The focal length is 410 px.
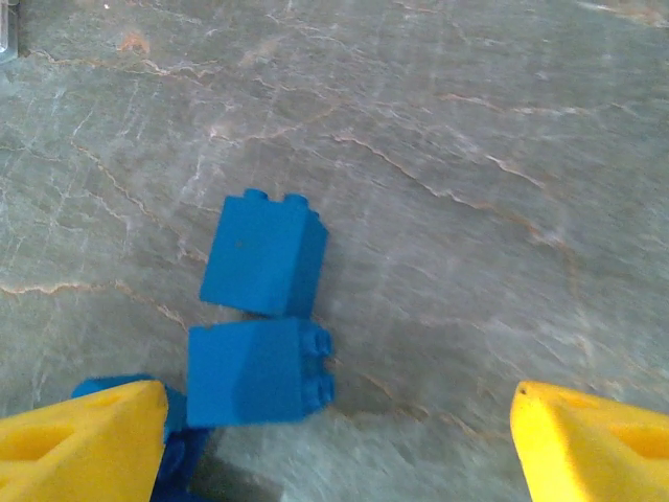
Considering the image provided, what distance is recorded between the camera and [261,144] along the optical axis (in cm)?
18.6

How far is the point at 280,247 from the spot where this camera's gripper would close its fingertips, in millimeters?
60

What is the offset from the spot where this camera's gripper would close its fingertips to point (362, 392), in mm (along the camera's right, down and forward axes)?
(8, 18, 57)

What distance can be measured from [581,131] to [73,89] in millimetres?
249

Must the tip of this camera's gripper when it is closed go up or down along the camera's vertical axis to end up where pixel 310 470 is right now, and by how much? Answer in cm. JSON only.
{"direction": "down", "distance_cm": 4.6}

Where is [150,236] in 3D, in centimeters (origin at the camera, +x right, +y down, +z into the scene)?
(-8.6, -0.5, 18.6)

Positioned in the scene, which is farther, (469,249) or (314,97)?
(314,97)

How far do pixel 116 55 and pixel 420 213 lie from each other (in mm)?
186

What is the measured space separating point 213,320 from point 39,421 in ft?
0.324

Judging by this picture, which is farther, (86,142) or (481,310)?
(86,142)

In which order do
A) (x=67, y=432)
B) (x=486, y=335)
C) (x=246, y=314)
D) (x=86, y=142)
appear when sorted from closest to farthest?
(x=67, y=432) < (x=486, y=335) < (x=246, y=314) < (x=86, y=142)

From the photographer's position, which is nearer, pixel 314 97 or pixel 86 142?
pixel 314 97

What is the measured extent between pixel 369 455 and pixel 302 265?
72mm

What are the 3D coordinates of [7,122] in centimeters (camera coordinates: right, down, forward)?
(-18.3, -6.9, 22.3)

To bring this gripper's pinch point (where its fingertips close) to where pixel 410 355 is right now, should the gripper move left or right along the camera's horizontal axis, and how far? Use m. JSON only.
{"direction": "right", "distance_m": 0.026}

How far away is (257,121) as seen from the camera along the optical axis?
0.189 m

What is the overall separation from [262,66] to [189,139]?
0.050 meters

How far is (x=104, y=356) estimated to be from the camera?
17.7 cm

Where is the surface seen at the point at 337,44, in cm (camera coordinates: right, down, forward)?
(-0.1, -9.5, 19.0)

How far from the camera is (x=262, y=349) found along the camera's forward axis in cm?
13.0

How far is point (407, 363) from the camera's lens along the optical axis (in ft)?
0.492

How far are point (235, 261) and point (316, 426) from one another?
0.068 m

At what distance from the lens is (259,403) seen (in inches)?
5.00

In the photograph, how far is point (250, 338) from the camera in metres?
0.132

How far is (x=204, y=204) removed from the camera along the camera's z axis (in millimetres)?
184

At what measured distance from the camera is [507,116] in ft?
0.540

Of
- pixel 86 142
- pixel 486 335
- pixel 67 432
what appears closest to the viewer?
pixel 67 432
